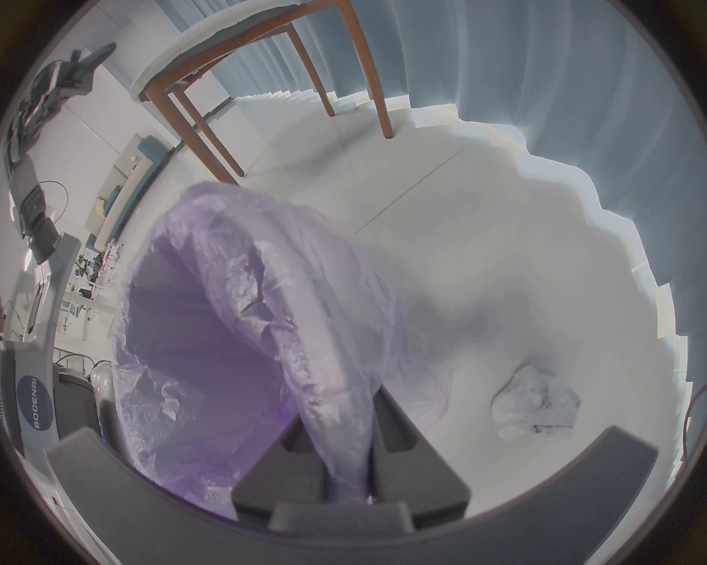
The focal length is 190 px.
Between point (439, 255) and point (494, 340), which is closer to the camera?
point (494, 340)

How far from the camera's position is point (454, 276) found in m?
0.298

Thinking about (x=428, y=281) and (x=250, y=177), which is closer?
(x=428, y=281)

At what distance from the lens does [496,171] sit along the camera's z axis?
33.4 centimetres

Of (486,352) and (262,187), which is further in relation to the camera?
(262,187)

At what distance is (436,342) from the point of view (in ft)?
0.900

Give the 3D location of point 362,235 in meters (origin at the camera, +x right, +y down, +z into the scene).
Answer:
(0.019, -0.096, 0.379)

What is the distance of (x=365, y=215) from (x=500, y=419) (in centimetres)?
42.9

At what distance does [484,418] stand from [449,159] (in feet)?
1.741

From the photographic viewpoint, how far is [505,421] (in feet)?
0.567

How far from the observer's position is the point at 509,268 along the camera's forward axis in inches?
10.67

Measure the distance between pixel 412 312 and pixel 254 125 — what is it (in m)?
1.367

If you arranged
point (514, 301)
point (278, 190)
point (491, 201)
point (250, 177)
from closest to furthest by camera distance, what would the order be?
1. point (514, 301)
2. point (491, 201)
3. point (278, 190)
4. point (250, 177)

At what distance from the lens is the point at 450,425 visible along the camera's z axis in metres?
0.224

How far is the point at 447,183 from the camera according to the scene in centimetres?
36.0

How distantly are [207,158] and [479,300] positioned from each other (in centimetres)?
55.9

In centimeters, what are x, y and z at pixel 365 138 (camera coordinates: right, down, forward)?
(3.7, -44.2, 49.2)

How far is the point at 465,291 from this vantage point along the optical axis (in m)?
0.285

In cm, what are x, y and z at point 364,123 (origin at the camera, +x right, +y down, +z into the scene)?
(3.9, -54.2, 52.5)

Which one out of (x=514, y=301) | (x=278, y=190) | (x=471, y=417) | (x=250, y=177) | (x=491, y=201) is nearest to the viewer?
(x=471, y=417)

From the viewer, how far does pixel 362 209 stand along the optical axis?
1.317 feet

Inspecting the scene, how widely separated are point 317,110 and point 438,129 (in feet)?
1.900

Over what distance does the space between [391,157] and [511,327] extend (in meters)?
0.462
